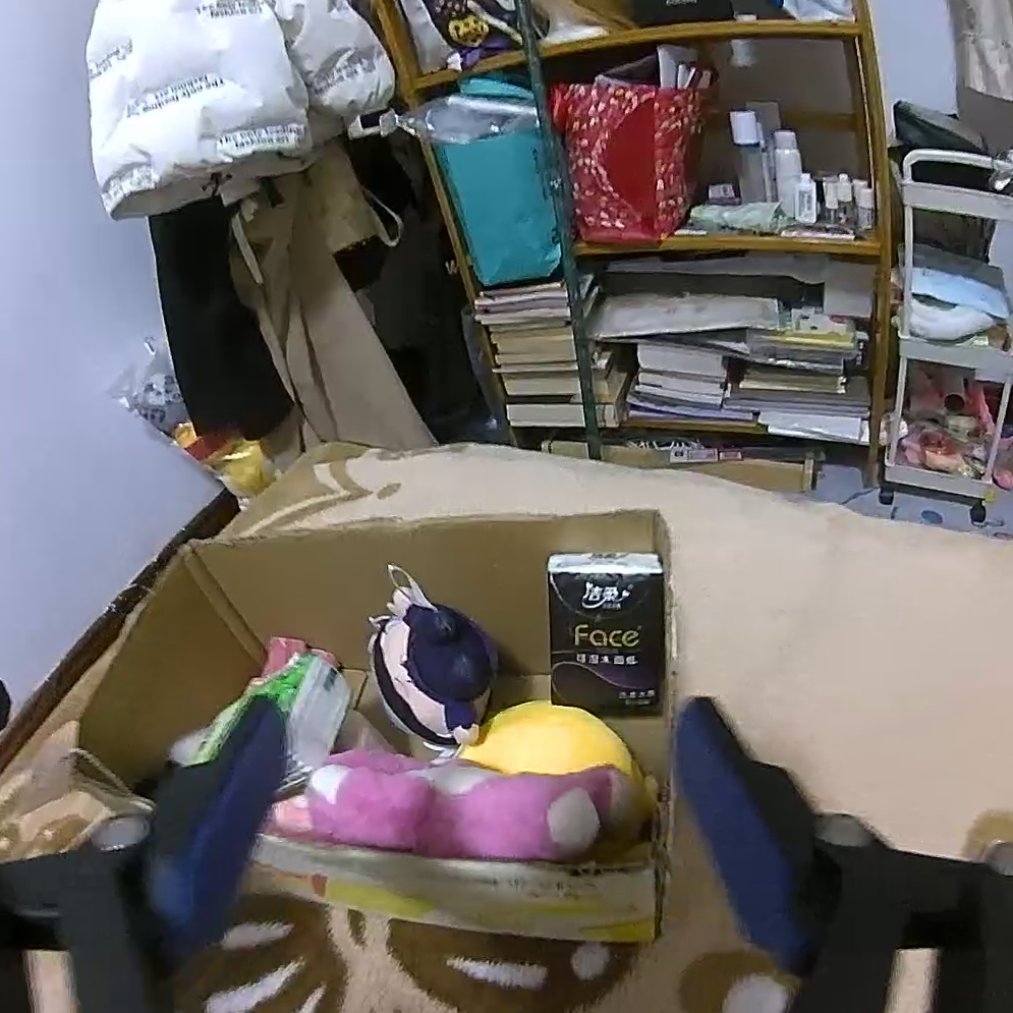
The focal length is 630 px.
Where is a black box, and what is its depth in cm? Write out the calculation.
Pixel: (605, 602)
Endpoints: (550, 634), (664, 632)
Size in the image = √((664 − 550)² + (634 − 632)²) = 114 px
Real size ≈ 4.6 cm
Distance from the camera = focal length × real size / size in the image = 630 × 4.6 / 114 = 25.4 cm
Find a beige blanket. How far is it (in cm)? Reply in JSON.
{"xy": [950, 689], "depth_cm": 25.4}
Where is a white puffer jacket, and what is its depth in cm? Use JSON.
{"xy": [231, 55], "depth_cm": 56.4}
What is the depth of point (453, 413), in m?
1.235
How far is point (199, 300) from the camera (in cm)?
90.1
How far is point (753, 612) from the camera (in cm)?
32.9
